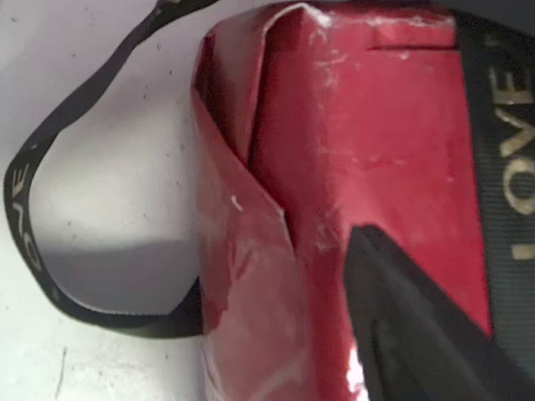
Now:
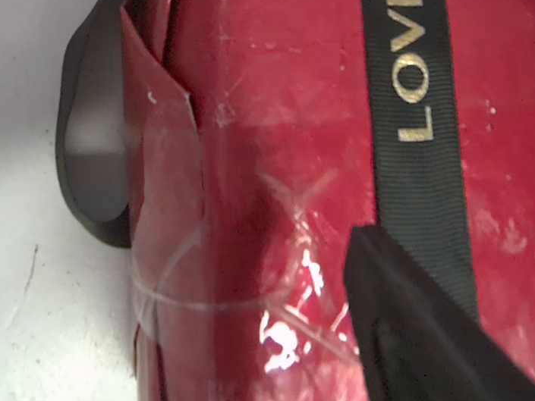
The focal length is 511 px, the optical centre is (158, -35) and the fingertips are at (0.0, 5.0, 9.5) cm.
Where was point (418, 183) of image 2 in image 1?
out of view
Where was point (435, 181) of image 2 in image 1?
out of view
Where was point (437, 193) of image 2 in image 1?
out of view
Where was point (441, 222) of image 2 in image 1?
out of view
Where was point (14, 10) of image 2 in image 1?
[26, 96]
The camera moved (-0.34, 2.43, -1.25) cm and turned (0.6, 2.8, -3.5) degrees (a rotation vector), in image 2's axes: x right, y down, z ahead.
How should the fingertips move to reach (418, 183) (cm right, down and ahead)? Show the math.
In image 1: out of view, so can't triangulate
Depth ≈ 12.1 cm
Right of the camera ≈ 6.2 cm
Down from the camera ≈ 4.8 cm
Offset = (right, down, depth) − fingertips = (6.2, 4.8, 12.1) − (0.0, 5.0, 9.5) = (6.2, -0.2, 2.6) cm
Is that point where the fingertips would close? no
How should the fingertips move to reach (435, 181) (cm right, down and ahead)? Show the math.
In image 1: out of view, so can't triangulate
Depth ≈ 12.2 cm
Right of the camera ≈ 6.6 cm
Down from the camera ≈ 4.8 cm
Offset = (right, down, depth) − fingertips = (6.6, 4.8, 12.2) − (0.0, 5.0, 9.5) = (6.6, -0.2, 2.7) cm
Is that point where the fingertips would close? no
